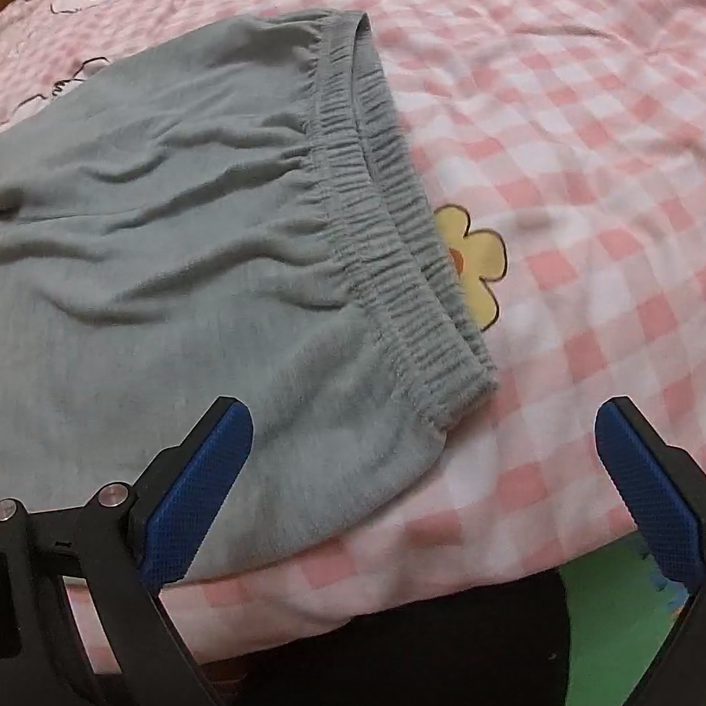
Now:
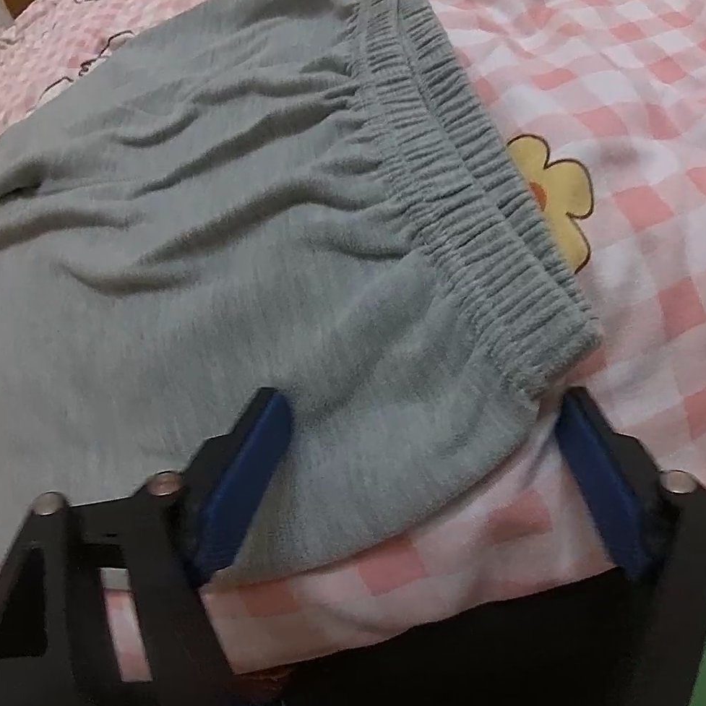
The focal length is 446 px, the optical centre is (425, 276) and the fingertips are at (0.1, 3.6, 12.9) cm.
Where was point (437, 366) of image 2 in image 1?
[365, 401]
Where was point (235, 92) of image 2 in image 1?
[201, 140]
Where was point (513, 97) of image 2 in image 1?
[444, 168]
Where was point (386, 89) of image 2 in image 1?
[335, 152]
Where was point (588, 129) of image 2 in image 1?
[506, 201]
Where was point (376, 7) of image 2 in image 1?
[333, 66]
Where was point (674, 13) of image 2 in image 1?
[611, 75]
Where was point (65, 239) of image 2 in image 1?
[43, 267]
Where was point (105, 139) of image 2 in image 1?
[80, 172]
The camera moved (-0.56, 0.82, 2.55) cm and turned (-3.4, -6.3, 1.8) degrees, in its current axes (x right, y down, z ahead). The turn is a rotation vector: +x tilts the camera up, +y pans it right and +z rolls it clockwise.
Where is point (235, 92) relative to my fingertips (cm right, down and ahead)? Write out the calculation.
Same point in image 1: (201, 140)
Lens distortion: too large to triangulate
Depth ≈ 20.1 cm
Right of the camera ≈ -9.8 cm
Down from the camera ≈ -9.5 cm
Offset = (right, down, depth) - fingertips = (-9.8, -9.5, 20.1) - (0.1, 3.6, 12.9) = (-9.9, -13.1, 7.2) cm
Would the fingertips close on that exact spot? no
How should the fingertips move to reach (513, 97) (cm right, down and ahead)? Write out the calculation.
Same point in image 1: (444, 168)
Lens distortion: too large to triangulate
Depth ≈ 15.1 cm
Right of the camera ≈ 3.2 cm
Down from the camera ≈ -6.5 cm
Offset = (right, down, depth) - fingertips = (3.2, -6.5, 15.1) - (0.1, 3.6, 12.9) = (3.1, -10.1, 2.2) cm
Would the fingertips close on that exact spot? no
